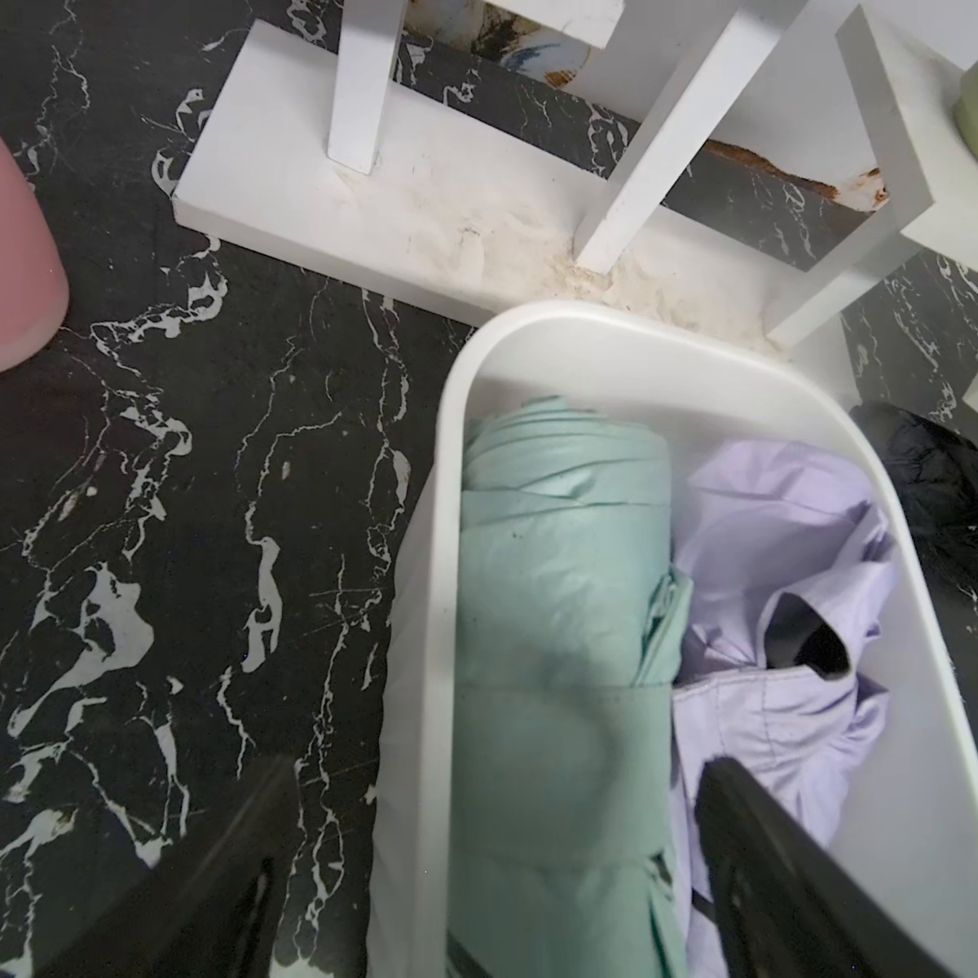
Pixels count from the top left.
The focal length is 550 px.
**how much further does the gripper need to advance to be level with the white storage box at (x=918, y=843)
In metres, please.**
0.03 m

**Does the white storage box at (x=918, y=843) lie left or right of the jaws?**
right

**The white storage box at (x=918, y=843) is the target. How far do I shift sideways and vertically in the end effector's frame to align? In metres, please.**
right by 0.12 m, then down by 0.07 m

